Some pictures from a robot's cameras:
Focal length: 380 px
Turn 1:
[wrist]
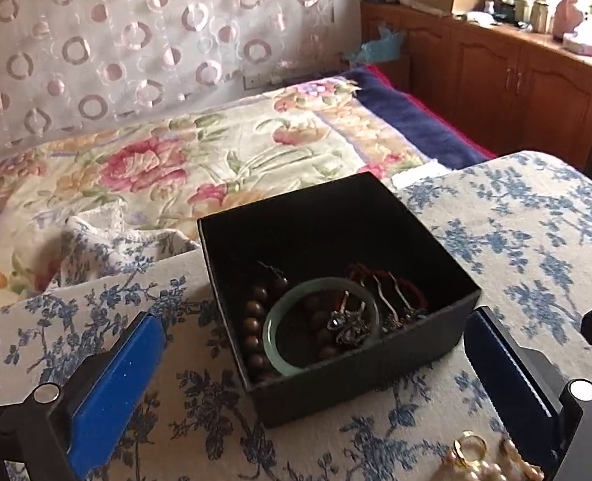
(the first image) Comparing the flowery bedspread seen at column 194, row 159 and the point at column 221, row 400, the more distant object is the flowery bedspread seen at column 194, row 159.
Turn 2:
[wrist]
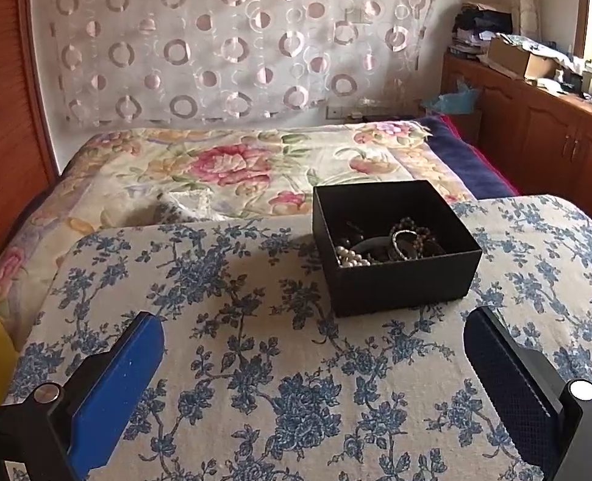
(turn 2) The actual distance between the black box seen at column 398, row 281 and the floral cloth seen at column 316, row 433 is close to 5.4 inches.
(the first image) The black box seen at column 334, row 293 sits 9.4 inches from the camera.
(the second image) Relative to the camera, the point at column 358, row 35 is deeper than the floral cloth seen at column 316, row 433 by 65.5 inches.
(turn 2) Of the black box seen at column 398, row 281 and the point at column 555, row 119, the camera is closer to the black box seen at column 398, row 281.
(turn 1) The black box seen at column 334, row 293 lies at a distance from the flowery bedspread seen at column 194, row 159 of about 34.0 inches.
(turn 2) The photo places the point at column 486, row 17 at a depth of 66.2 inches.
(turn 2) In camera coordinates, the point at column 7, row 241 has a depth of 32.6 inches.
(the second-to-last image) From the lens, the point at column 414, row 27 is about 61.9 inches away.
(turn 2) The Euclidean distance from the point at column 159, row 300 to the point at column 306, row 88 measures 77.7 inches.
